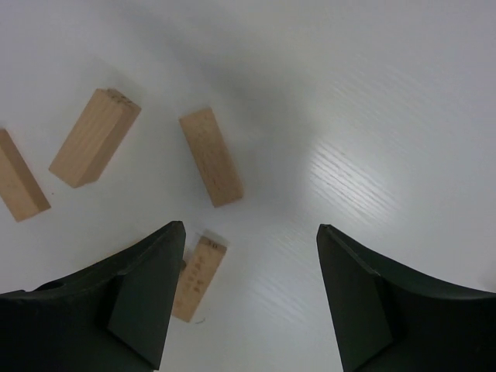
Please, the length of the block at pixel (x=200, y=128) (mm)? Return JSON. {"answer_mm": 73}
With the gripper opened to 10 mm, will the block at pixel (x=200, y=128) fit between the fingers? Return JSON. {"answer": false}
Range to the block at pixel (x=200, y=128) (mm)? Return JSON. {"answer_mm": 230}
